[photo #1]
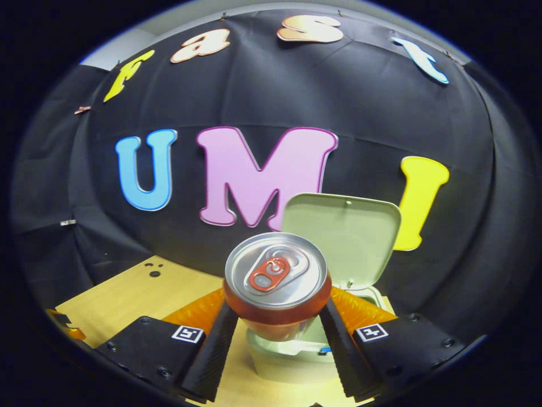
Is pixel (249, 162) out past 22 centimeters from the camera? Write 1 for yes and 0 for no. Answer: 1
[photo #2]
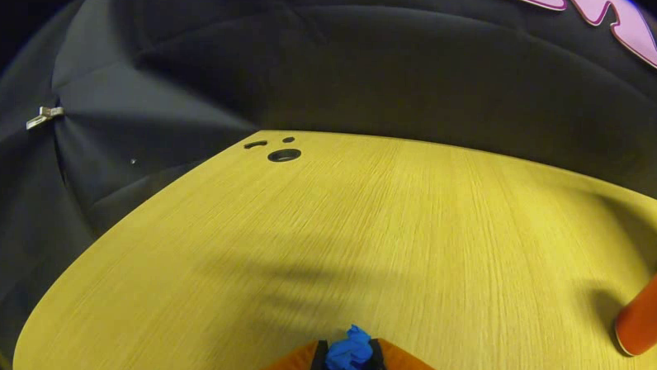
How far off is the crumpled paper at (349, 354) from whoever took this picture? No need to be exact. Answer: 10 centimeters
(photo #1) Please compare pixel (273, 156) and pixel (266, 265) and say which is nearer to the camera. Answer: pixel (266, 265)
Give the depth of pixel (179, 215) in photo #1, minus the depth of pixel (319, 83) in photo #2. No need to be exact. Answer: 12 centimeters
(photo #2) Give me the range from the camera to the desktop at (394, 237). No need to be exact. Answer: 23 centimeters
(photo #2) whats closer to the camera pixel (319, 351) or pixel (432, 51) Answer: pixel (319, 351)
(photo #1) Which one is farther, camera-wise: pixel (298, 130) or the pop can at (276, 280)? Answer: pixel (298, 130)
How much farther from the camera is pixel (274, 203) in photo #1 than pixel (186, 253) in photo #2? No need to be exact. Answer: 23 centimeters
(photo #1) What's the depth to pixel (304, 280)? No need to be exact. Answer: 8 centimeters
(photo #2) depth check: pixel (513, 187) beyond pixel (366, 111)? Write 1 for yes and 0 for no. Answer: 0
